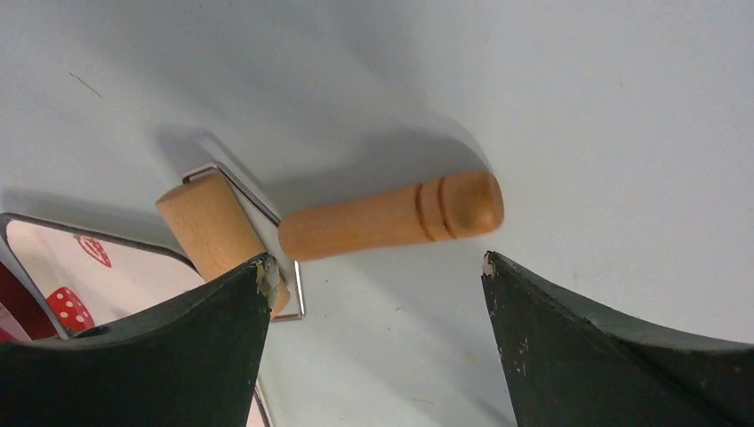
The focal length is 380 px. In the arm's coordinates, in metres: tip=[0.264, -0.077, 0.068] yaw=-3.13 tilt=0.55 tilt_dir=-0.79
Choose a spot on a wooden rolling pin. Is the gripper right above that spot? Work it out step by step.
Wooden rolling pin: pixel (441, 209)
Where the gripper would land: (403, 225)
Offset right in the picture ≈ 0.016 m
Offset up in the picture ≈ 0.010 m
Picture right, in the arm's axes = (cos(yaw), sin(yaw)) = (cos(-3.13), sin(-3.13)) = (-1.000, -0.012)
Picture up, in the arm's axes = (-sin(yaw), cos(yaw)) = (0.012, -1.000)
Move = offset right × picture right + offset up × picture up = 0.016 × (-1.000, -0.012) + 0.010 × (0.012, -1.000) = (-0.016, -0.010) m
Target = tip + move = (0.264, -0.077) + (-0.016, -0.010) = (0.248, -0.087) m
Length of the move = √((-0.016)² + (-0.010)²) = 0.019 m
Lined up (within 0.02 m)? 0.019 < 0.02, so yes
